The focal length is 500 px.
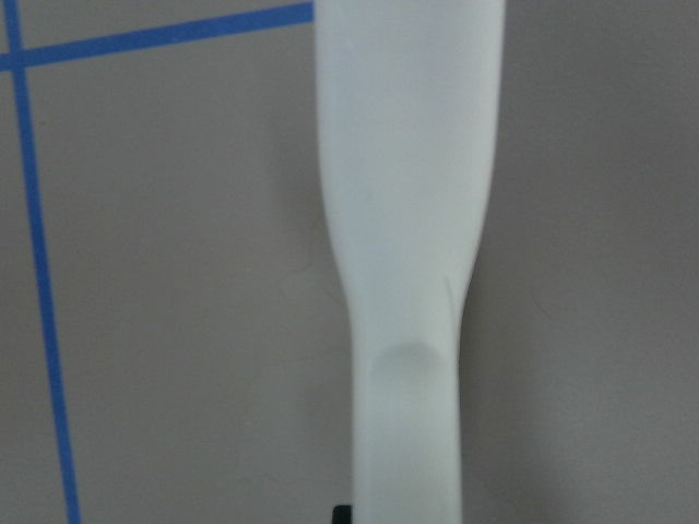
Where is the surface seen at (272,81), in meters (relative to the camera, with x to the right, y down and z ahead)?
(-0.042, -0.095, 0.268)

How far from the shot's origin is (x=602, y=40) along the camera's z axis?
0.235 meters

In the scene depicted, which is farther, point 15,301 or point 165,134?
point 15,301

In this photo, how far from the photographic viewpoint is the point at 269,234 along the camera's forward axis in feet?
0.911

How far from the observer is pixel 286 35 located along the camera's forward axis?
0.263 meters

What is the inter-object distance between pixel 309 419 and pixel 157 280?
4.69 inches

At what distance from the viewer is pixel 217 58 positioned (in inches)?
10.73

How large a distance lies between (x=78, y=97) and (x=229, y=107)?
0.094 metres

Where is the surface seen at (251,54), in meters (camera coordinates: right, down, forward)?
(-0.053, -0.110, 0.268)

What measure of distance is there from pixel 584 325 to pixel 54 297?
0.304 m

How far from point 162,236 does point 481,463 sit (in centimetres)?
21.6

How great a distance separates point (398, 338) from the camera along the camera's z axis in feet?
0.652

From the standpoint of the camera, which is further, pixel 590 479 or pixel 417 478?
pixel 590 479

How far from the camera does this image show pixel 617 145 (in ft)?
0.782

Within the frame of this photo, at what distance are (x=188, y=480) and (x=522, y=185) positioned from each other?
25.5 centimetres

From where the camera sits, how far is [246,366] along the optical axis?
28.8 cm

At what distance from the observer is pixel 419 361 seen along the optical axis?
0.199 m

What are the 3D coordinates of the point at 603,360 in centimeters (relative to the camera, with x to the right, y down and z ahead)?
(12.5, 5.0, 24.9)

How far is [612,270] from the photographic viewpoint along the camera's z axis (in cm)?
24.4

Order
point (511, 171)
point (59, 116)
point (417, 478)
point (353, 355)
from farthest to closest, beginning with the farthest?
point (59, 116) → point (353, 355) → point (511, 171) → point (417, 478)

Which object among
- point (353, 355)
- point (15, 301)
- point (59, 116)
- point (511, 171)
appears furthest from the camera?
point (15, 301)

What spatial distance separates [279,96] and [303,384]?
6.21 inches
